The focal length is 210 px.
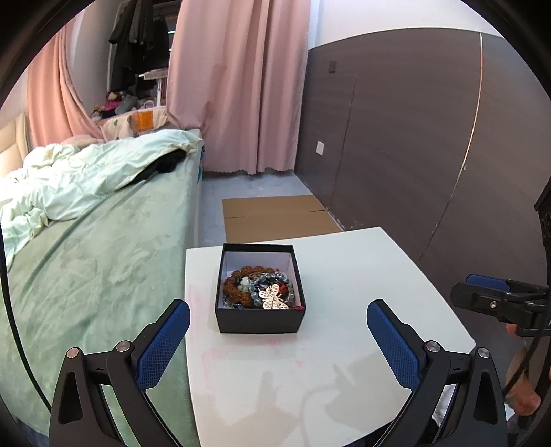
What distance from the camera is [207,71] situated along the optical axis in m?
1.081

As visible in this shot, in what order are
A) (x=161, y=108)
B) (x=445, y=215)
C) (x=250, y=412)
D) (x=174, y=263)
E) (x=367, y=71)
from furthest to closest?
(x=161, y=108), (x=367, y=71), (x=445, y=215), (x=174, y=263), (x=250, y=412)

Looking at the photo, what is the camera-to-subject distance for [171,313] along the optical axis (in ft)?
0.292

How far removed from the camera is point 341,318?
0.289m

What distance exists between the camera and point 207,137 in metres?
1.449

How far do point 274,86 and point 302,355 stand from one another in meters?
1.673

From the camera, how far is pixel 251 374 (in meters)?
0.214

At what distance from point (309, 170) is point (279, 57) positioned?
37.66 inches

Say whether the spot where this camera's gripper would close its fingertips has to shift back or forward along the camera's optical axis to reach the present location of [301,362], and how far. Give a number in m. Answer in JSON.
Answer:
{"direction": "forward", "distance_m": 0.102}

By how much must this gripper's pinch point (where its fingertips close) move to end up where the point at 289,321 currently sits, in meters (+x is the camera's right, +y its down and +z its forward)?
(0.015, 0.066, 0.114)

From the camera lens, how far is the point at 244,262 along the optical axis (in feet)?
1.079

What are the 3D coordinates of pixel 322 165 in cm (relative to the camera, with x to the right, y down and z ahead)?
(31.7, -52.0, 140.5)

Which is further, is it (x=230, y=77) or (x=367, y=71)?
(x=230, y=77)

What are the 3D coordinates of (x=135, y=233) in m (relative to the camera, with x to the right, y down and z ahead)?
(-0.313, -0.011, 0.393)

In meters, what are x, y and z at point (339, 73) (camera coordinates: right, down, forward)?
(0.387, -1.040, 0.982)

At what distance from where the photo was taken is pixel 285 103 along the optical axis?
4.604 ft

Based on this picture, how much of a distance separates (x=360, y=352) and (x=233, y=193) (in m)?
1.434

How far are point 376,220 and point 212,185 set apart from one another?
4.052 feet

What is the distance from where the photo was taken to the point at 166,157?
665mm

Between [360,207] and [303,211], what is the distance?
1.372 feet

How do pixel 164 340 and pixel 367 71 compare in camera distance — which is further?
pixel 367 71

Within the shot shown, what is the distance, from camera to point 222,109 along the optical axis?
4.299 ft

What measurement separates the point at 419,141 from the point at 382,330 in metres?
0.856

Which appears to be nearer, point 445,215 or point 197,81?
point 445,215

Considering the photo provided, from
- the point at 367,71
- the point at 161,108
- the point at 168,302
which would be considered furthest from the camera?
the point at 161,108

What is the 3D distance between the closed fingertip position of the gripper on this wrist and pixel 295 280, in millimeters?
154

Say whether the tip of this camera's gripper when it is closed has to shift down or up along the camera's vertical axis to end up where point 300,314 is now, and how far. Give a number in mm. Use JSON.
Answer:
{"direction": "down", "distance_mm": 54}
